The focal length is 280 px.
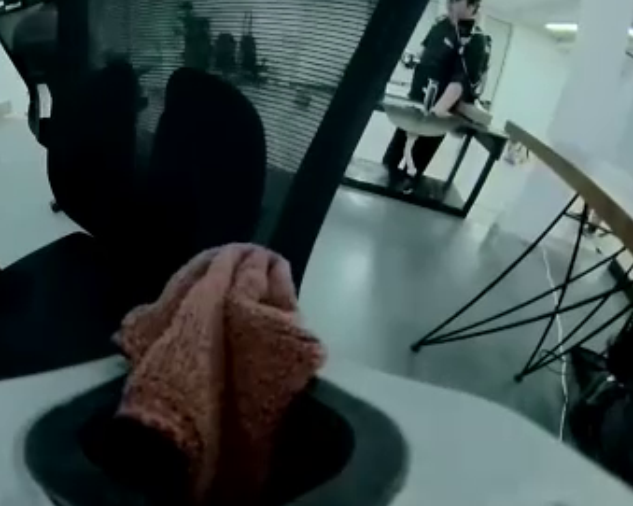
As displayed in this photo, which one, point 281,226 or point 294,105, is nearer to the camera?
point 294,105

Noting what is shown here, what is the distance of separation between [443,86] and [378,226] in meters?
0.869

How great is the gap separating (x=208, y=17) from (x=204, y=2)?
1.7cm

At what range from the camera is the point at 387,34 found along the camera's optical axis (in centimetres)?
17.9

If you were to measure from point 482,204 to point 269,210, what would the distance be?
7.387 feet

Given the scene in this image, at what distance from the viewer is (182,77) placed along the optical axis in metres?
0.216

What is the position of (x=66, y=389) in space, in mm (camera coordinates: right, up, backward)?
(-60, -39, -52)

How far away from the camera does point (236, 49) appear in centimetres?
20.0

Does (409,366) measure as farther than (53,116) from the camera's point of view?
Yes

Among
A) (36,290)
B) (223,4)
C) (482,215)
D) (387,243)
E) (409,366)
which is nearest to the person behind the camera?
(223,4)

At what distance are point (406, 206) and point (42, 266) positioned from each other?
1775mm

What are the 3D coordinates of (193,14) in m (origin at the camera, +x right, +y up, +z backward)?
(-0.101, 0.224, -0.188)

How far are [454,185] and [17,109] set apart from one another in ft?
15.496

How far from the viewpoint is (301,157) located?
0.752ft

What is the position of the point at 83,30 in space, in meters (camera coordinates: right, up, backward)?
(-0.275, 0.278, -0.202)

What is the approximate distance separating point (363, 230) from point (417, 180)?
80.0cm

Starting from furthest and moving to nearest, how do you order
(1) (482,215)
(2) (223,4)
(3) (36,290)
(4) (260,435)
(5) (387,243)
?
(1) (482,215), (5) (387,243), (3) (36,290), (2) (223,4), (4) (260,435)

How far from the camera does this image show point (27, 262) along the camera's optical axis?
31.9 centimetres

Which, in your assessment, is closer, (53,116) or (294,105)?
(294,105)

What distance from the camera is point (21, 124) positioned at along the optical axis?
165.1 centimetres

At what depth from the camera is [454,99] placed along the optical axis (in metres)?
1.441

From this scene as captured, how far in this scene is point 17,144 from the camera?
133.3 cm

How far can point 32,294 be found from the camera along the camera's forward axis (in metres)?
0.288
